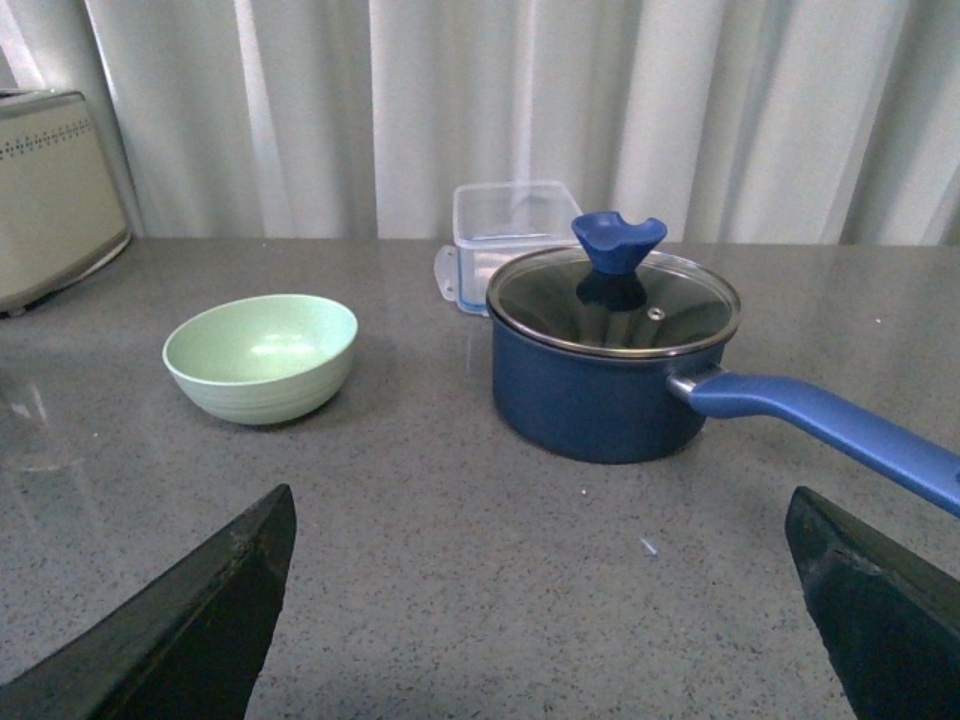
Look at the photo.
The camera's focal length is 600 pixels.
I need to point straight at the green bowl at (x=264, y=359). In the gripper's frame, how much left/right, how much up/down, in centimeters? Move 18.5 centimeters left and 16.8 centimeters down.
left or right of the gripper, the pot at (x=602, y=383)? The answer is right.
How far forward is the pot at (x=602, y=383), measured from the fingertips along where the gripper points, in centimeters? Approximately 22.8 centimeters.
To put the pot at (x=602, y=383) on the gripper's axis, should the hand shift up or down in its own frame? Shift down.
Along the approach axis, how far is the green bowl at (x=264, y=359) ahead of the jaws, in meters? 0.348 meters in the pointing direction.
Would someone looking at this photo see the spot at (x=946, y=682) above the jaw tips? No.
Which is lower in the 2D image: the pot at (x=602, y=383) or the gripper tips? In the 2D image, the gripper tips appear lower than the pot at (x=602, y=383).
